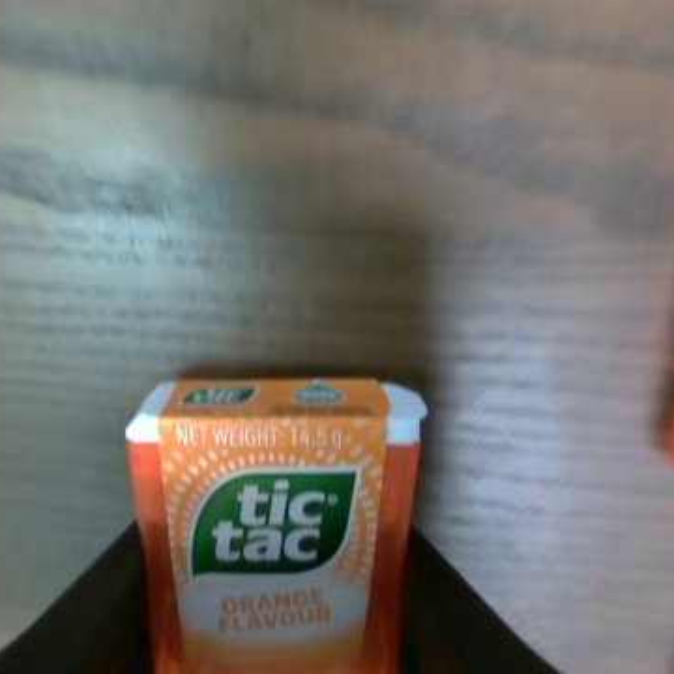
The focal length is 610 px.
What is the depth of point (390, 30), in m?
0.087
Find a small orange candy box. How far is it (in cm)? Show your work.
Location: (272, 459)
Opposite edges: (141, 527), (409, 527)
Size in the image = 409 - 141 = 268 px
Real size: about 3.5 cm
Depth = focal length * real size / size in the image = 610 * 3.5 / 268 = 8.0 cm
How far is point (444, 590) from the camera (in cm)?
7.3
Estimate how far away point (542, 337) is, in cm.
9.6
